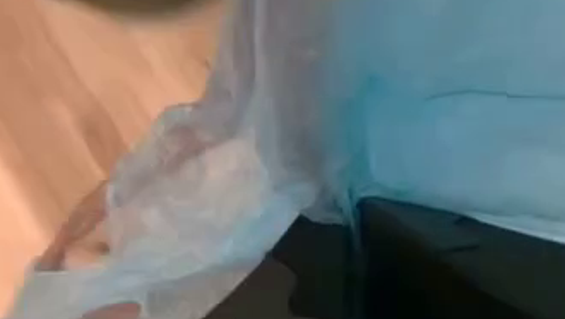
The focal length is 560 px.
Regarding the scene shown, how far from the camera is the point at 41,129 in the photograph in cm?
25.3

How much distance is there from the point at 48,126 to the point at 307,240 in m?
0.204

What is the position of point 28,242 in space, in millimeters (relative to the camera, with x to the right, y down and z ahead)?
(-113, 36, 251)

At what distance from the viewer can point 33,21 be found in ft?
0.842

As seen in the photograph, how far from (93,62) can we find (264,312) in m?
0.220

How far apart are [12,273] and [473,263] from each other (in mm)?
239

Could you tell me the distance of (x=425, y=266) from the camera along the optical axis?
0.226ft

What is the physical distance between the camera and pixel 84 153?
250mm

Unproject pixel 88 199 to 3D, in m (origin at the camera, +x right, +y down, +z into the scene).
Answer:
(-0.086, 0.017, 0.248)

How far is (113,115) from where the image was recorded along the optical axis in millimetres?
249

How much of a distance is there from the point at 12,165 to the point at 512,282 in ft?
0.806

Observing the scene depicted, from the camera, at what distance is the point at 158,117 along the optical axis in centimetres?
24.7

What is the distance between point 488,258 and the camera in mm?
63

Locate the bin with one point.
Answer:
(329, 182)

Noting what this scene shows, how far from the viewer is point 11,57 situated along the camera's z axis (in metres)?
0.257
